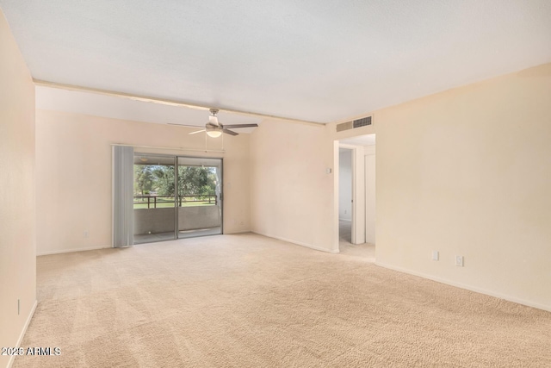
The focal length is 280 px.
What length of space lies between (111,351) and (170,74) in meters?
2.71

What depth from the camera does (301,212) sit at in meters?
6.29

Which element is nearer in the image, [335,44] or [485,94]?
[335,44]

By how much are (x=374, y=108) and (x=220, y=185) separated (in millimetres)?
4558

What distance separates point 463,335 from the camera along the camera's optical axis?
2.41m

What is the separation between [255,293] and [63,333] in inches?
73.9

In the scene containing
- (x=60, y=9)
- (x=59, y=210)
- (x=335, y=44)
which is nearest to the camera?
(x=60, y=9)

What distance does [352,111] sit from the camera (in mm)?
4742

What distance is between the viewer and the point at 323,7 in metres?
1.96

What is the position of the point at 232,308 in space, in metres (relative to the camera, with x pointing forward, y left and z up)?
(2.97, 0.46, -1.32)

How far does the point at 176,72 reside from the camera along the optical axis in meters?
3.10

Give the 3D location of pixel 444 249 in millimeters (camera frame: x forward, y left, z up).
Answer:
(3758, -2268, -877)

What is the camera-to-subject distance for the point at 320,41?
2.42 meters

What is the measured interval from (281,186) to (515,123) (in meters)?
4.57

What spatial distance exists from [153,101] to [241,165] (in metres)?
4.05

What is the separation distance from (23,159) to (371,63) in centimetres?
347

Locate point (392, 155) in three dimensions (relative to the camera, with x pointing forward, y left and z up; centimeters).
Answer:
(440, -183, 45)

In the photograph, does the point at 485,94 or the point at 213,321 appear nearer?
the point at 213,321

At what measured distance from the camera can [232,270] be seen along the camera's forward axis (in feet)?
14.4

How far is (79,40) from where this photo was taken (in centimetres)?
237

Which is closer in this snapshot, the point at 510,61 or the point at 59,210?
the point at 510,61

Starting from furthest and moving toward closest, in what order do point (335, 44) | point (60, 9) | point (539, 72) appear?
point (539, 72), point (335, 44), point (60, 9)

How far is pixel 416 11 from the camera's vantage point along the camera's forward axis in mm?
2016
